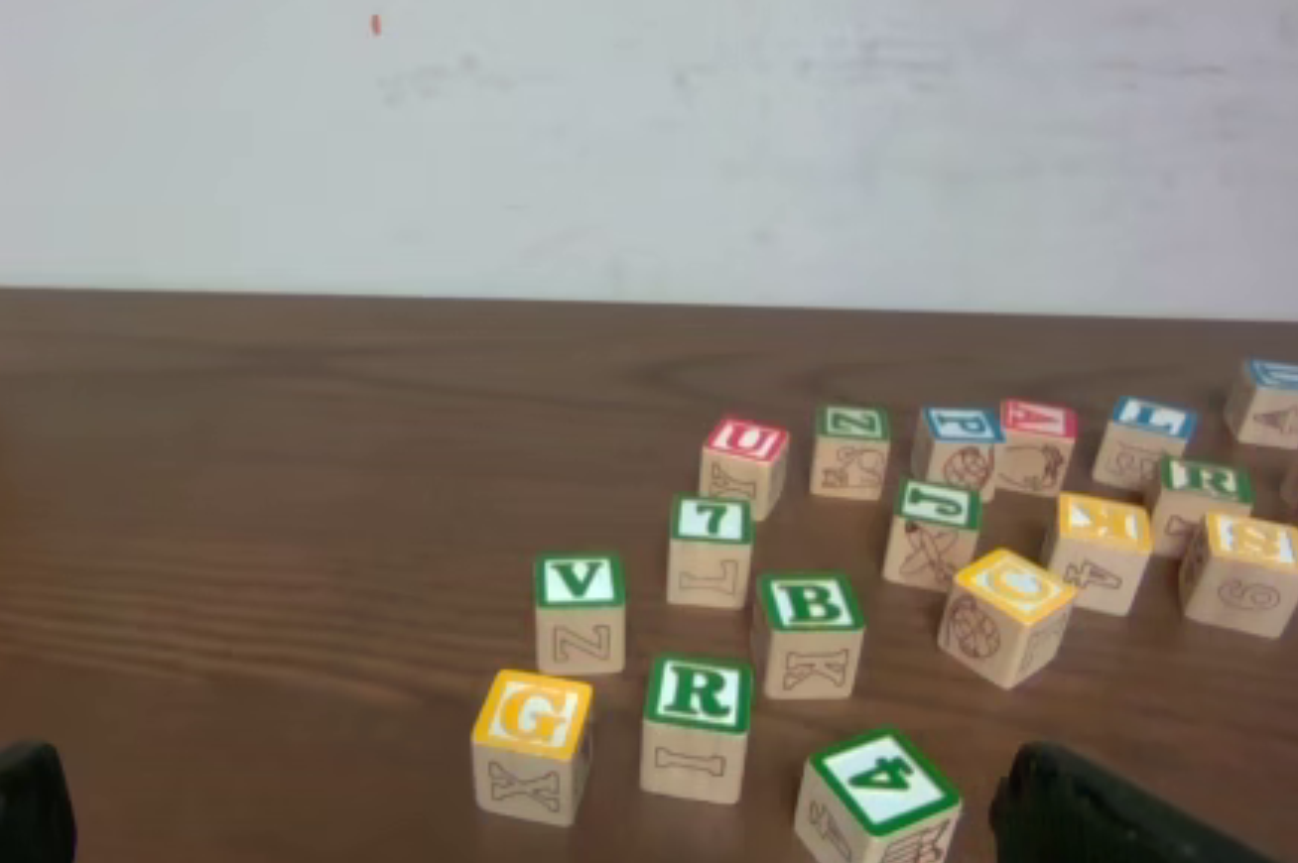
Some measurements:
A grasp on the yellow block seen at 534,709 requires a jaw opening of about 3.0 centimetres.
